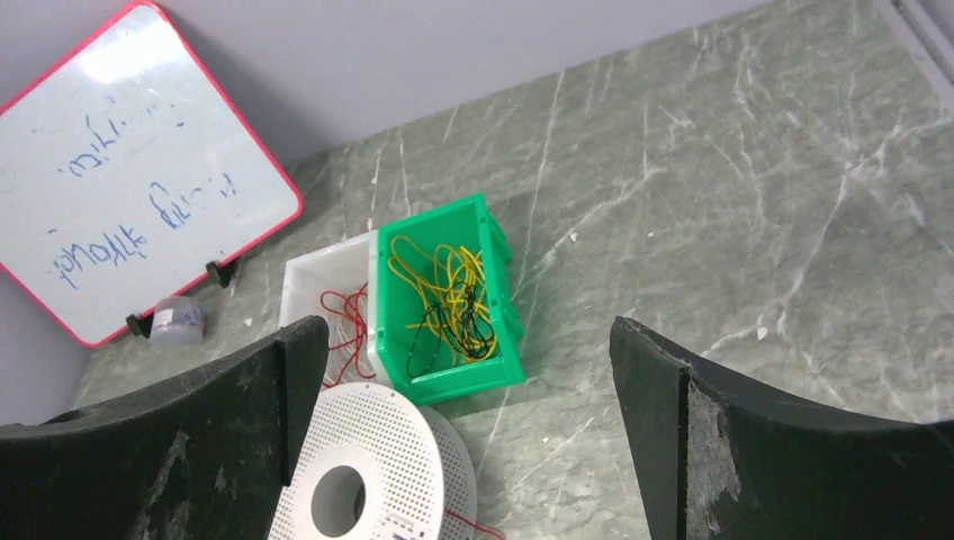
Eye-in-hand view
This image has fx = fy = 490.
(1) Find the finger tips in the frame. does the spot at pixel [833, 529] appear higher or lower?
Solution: lower
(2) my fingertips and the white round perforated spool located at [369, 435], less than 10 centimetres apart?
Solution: nope
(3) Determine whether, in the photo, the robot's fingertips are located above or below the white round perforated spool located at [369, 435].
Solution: above
